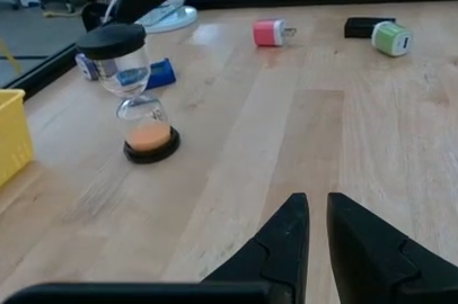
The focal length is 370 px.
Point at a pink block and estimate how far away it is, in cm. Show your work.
Pixel: (269, 32)
Opposite edges: (253, 33), (283, 33)
Size in pixels = 283 - 253 = 30 px
Actual size: about 3.9 cm
Depth = focal length * actual size / size in pixels = 370 * 3.9 / 30 = 48.1 cm
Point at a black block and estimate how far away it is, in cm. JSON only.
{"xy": [368, 25], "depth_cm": 44.8}
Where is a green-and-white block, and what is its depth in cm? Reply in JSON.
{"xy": [390, 38], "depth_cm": 39.7}
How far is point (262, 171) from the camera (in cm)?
27.1
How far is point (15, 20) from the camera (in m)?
3.547
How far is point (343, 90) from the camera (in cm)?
35.7
